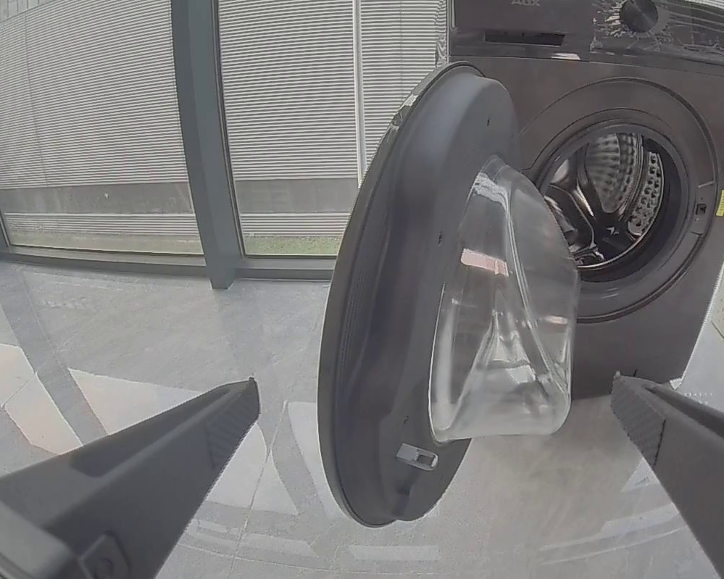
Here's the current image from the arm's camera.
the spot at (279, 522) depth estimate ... 644 millimeters.
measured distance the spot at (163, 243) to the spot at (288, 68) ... 858 millimeters.
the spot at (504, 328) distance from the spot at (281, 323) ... 958 millimeters.
